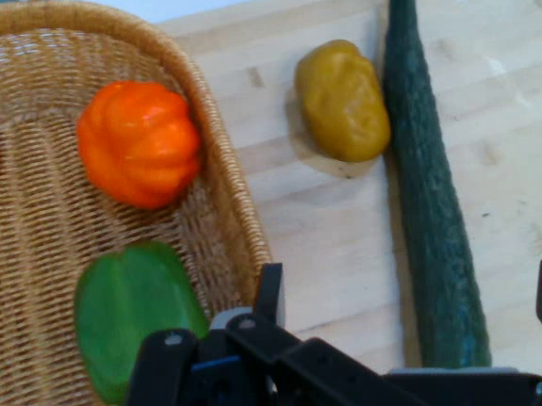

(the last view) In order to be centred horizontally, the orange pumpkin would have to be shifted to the right.
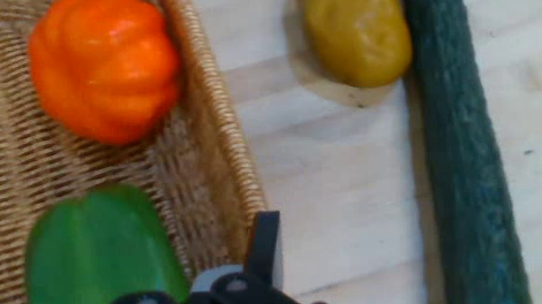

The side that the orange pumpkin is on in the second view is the left.
